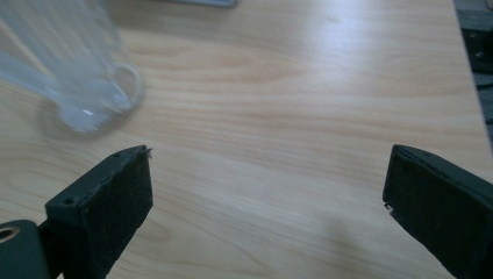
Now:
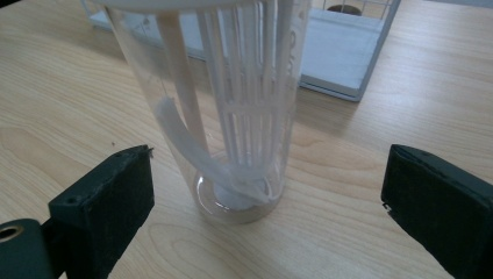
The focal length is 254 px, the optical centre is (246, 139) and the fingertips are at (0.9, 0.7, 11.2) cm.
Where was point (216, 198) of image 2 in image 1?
[64, 122]
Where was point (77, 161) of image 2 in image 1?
out of view
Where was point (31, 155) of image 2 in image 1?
out of view
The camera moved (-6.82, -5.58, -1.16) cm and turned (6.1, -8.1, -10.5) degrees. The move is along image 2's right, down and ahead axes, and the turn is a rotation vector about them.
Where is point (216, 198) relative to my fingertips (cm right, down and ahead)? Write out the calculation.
In image 1: (64, 122)
Lens distortion: small
With the camera's turn undone = (64, 122) rotated by (-6.1, 8.1, 10.5) degrees = (118, 122)
Disparity in x = 118 - 216 = -98 px
Pixels from centre = 118 - 246 = -128 px
Depth = (focal length * move right - pixels from centre * move ahead) / disparity = (254 * (-6.82) - (-128) * (-1.16)) / (-98) = (-1732.28 - 148.48) / (-98) = -1880.76 / (-98) = 19.2 cm
Right of the camera = (x - centre x) * depth / focal length = (216 - 246) * 19.2 / 254 = -2.3 cm
Down from the camera = (y - centre y) * depth / focal length = (198 - 139) * 19.2 / 254 = 4.5 cm
From the fingertips = (right, down, depth) - fingertips = (-2.3, 4.5, 19.2) - (0.9, 0.7, 11.2) = (-3.2, 3.8, 8.0) cm
Between the fingers? no
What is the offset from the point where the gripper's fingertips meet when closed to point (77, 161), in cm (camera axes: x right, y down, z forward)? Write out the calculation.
In image 1: out of view, so can't triangulate
Depth by eye ≈ 22.3 cm
Right of the camera ≈ -15.0 cm
Down from the camera ≈ 1.9 cm
From the fingertips = (right, down, depth) - fingertips = (-15.0, 1.9, 22.3) - (0.9, 0.7, 11.2) = (-15.9, 1.2, 11.1) cm
Between the fingers? no
